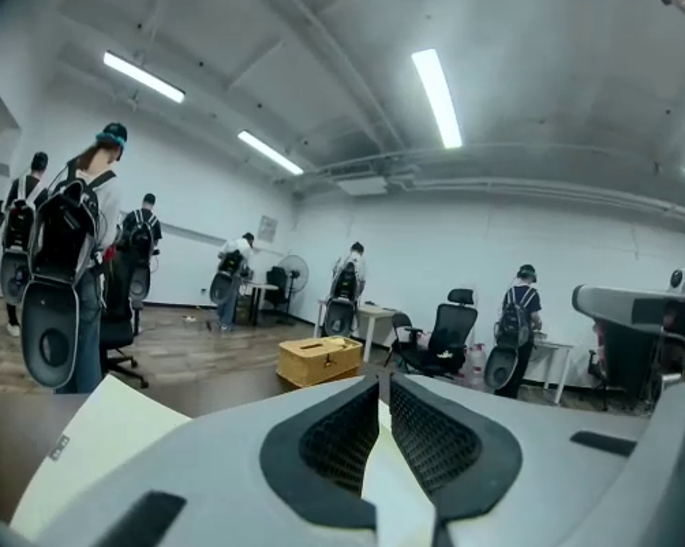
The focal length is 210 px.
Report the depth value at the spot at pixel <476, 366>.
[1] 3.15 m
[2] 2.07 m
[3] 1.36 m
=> 2
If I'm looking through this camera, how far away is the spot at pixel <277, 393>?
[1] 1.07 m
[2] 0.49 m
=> 2
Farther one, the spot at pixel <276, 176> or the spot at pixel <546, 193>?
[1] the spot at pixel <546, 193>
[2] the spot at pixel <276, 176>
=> 2
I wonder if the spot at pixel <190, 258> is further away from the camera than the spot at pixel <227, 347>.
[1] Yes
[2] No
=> 1
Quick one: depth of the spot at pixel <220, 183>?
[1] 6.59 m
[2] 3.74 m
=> 2
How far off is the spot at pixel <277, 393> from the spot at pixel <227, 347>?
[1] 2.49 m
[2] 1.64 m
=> 1
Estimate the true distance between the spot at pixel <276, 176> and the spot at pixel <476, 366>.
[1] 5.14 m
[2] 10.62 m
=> 1
